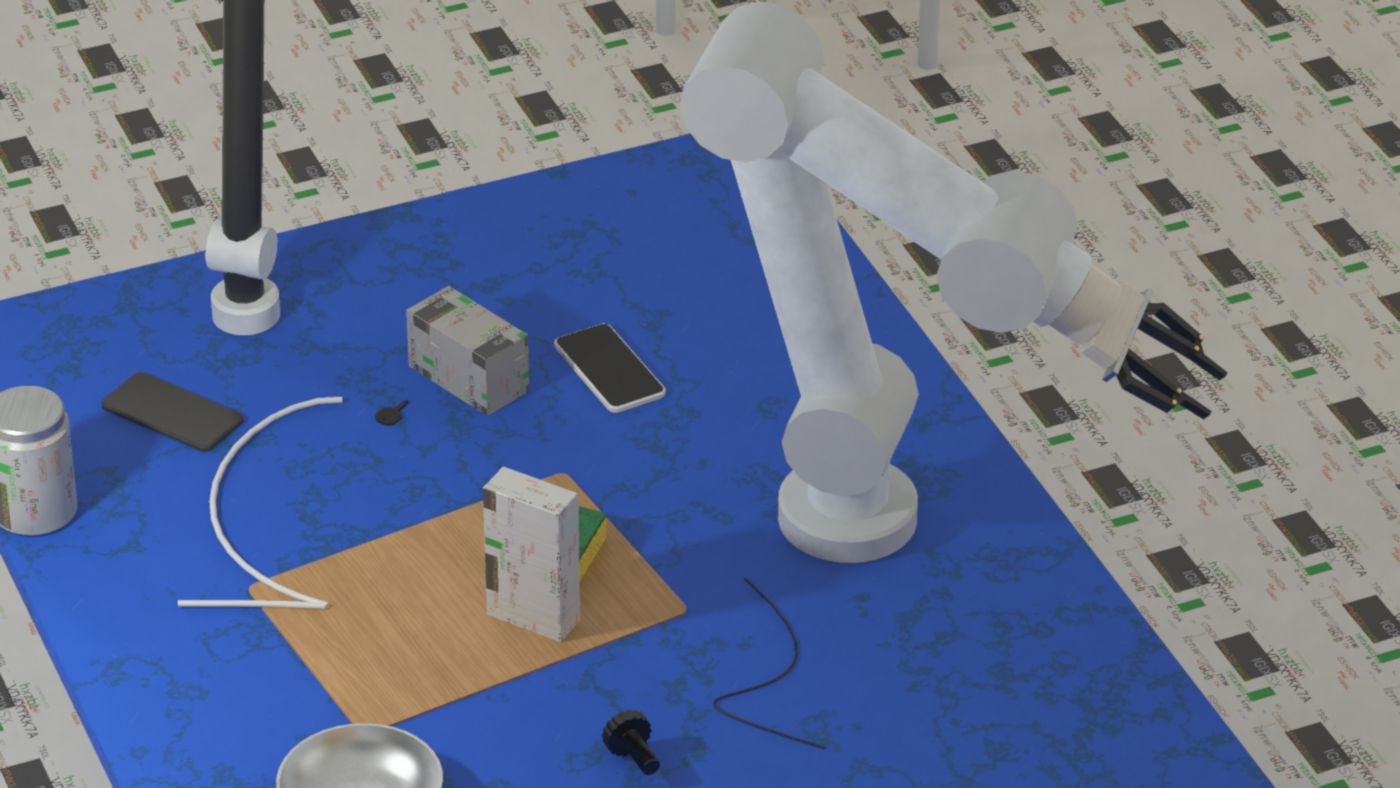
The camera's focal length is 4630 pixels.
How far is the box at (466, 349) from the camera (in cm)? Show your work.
Real span ≈ 15.3 cm
Edges: (407, 312), (528, 388)
Span in pixels = sqrt((528 - 407)^2 + (388 - 312)^2) = 143 px
Depth = focal length * real span / span in pixels = 4630 * 15.3 / 143 = 495.4 cm
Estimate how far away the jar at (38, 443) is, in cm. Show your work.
Real span ≈ 15.3 cm
Edges: (38, 387), (38, 534)
Span in pixels = 534 - 387 = 147 px
Depth = focal length * real span / span in pixels = 4630 * 15.3 / 147 = 481.9 cm
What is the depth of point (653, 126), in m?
6.423
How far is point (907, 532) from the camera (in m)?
4.750
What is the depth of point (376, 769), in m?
4.479
